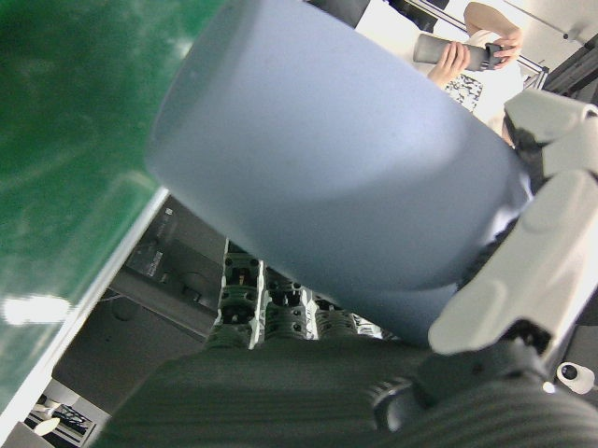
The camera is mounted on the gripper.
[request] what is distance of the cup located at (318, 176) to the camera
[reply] It's 9.3 cm away.
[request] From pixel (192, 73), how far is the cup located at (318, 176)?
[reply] About 3.8 cm apart.
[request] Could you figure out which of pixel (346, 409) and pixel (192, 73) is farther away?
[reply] I'd go with pixel (192, 73).
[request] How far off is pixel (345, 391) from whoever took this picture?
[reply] Roughly 7.8 cm.
